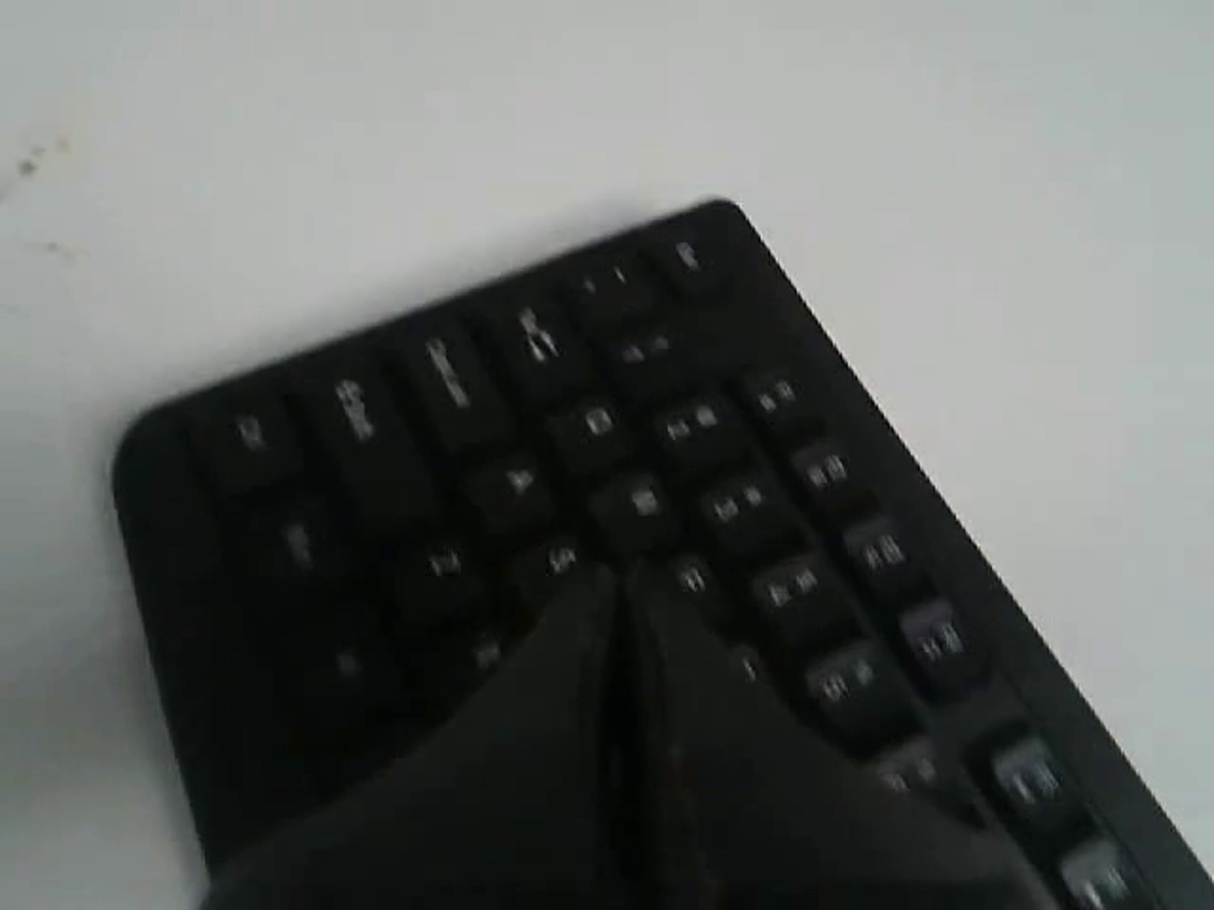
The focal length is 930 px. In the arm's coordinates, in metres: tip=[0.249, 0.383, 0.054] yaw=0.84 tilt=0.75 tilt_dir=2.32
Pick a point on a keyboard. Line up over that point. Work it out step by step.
Keyboard: at (355, 516)
Where the gripper would land: (578, 719)
Error right in the picture: about -0.043 m
Error up in the picture: about 0.033 m
Picture right, in the arm's axes = (cos(yaw), sin(yaw)) = (cos(0.84), sin(0.84)) = (0.667, 0.745)
Picture up, in the arm's axes = (-sin(yaw), cos(yaw)) = (-0.745, 0.667)
Move = error right * picture right + error up * picture up = -0.043 * (0.667, 0.745) + 0.033 * (-0.745, 0.667) = (-0.053, -0.010) m
Goal = tip + move = (0.249, 0.383) + (-0.053, -0.010) = (0.196, 0.373) m
Distance to move = sqrt((-0.053)^2 + (-0.010)^2) = 0.054 m
Already lined up (within 0.02 m)? 0.054 >= 0.02, so no
